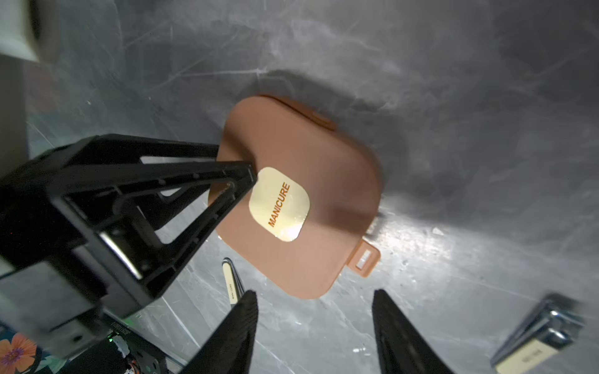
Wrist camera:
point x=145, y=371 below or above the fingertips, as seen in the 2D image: Below.
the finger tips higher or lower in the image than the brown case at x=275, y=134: Lower.
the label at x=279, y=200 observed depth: 0.131m.
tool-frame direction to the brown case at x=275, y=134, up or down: Up.
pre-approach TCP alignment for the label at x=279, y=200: 0.016m to the left; 0.021m up.
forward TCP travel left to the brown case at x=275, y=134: 0.059m.
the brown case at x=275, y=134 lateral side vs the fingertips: Left.
